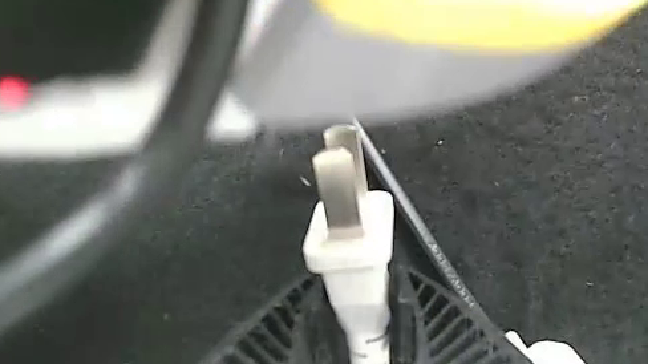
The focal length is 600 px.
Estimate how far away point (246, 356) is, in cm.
9.9
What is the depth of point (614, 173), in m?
0.180
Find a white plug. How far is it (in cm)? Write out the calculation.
Pixel: (352, 225)
Opposite edges: (305, 260), (387, 262)
Apparent span = √((387 - 305)² + (262 - 260)²) = 82 px
Real span ≈ 1.5 cm
Distance = focal length × real span / apparent span = 600 × 1.5 / 82 = 11.0 cm
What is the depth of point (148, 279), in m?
0.157
